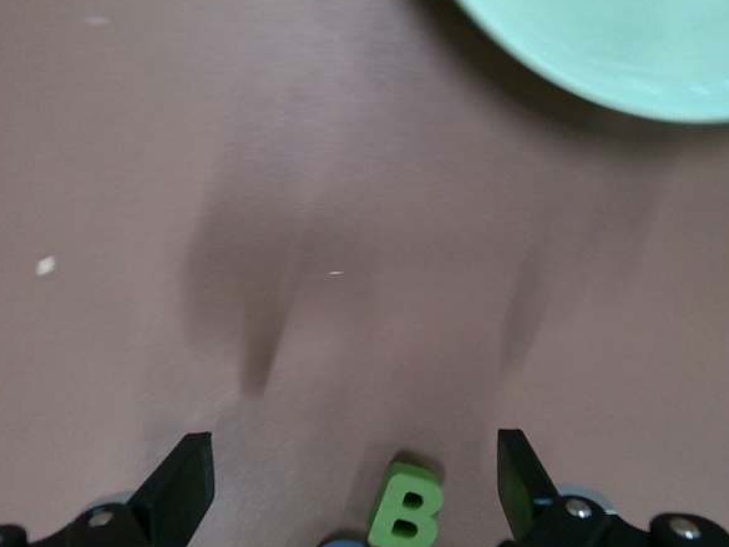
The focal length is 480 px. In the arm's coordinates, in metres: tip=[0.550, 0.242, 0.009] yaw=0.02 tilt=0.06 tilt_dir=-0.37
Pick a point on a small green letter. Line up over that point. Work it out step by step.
Small green letter: at (404, 528)
Going straight down, the gripper lands at: (354, 417)
Gap right in the image ≈ 0.019 m
Gap up in the image ≈ -0.047 m
Image right, in the arm's axes = (cos(yaw), sin(yaw)) = (cos(0.02), sin(0.02)) = (1.000, 0.020)
Image up, in the arm's axes = (-sin(yaw), cos(yaw)) = (-0.020, 1.000)
Move = gap right * image right + gap up * image up = 0.019 * (1.000, 0.020) + (-0.047) * (-0.020, 1.000) = (0.020, -0.047) m
Goal = tip + move = (0.550, 0.242) + (0.020, -0.047) = (0.570, 0.195) m
Distance to move = sqrt(0.020^2 + (-0.047)^2) = 0.051 m
Lined up before moving (within 0.02 m)? 0.051 >= 0.02, so no
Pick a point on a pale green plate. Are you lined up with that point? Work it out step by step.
Pale green plate: at (656, 40)
Going straight down, the gripper lands at: (354, 417)
Gap right in the image ≈ 0.105 m
Gap up in the image ≈ 0.133 m
Image right, in the arm's axes = (cos(yaw), sin(yaw)) = (cos(0.02), sin(0.02)) = (1.000, 0.020)
Image up, in the arm's axes = (-sin(yaw), cos(yaw)) = (-0.020, 1.000)
Move = gap right * image right + gap up * image up = 0.105 * (1.000, 0.020) + 0.133 * (-0.020, 1.000) = (0.102, 0.135) m
Goal = tip + move = (0.550, 0.242) + (0.102, 0.135) = (0.652, 0.377) m
Distance to move = sqrt(0.102^2 + 0.135^2) = 0.169 m
Lined up (within 0.02 m)? 0.169 >= 0.02, so no
